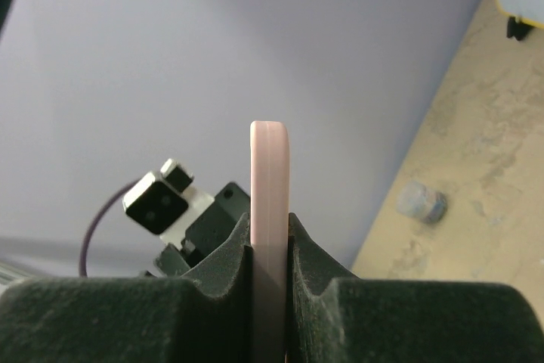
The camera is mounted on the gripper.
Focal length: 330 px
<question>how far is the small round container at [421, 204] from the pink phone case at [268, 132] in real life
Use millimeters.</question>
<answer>about 461 millimeters</answer>
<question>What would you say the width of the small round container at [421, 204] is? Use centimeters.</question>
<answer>about 7.1 centimeters</answer>
